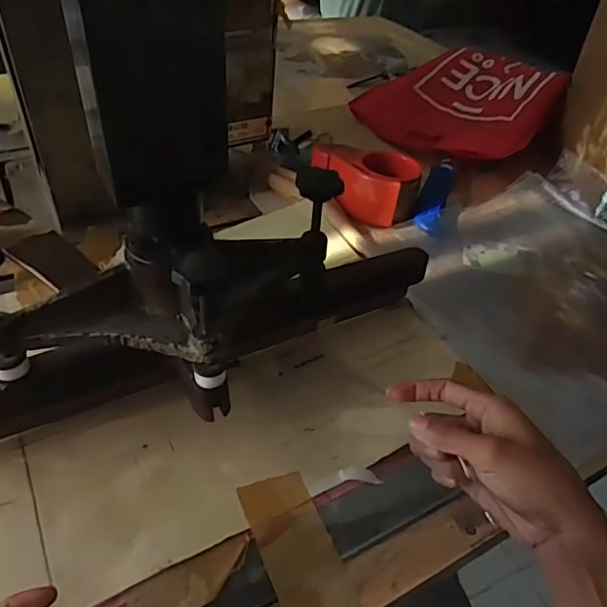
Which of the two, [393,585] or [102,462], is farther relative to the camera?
[102,462]

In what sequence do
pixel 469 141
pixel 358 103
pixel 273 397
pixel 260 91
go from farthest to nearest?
pixel 358 103
pixel 469 141
pixel 260 91
pixel 273 397

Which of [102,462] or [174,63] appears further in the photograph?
[102,462]

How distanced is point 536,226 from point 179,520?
0.55m

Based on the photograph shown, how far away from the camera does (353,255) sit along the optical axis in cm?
60.2

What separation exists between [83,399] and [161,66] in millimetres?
268

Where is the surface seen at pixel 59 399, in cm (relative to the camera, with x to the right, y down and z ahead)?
(-18.9, 7.4, 41.5)

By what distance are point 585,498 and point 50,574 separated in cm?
32.4

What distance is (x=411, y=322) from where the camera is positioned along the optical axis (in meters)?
0.54

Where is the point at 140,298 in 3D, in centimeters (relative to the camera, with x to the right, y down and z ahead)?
(-11.3, -0.4, 37.1)

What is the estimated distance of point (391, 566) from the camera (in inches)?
14.22

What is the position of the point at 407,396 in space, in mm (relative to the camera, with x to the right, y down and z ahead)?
(72, 64, 368)

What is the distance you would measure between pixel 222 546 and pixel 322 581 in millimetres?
70

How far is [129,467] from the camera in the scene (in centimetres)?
39.8

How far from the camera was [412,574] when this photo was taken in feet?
1.18

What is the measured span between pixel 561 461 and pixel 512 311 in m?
0.29

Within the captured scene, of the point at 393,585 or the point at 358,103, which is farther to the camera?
the point at 358,103

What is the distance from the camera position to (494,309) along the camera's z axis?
0.56 metres

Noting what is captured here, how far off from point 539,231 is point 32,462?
61.4cm

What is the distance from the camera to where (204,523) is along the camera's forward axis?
0.37m

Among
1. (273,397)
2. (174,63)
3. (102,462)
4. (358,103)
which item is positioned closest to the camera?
(174,63)

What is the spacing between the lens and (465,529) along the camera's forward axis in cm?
38.1

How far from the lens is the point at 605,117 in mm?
631
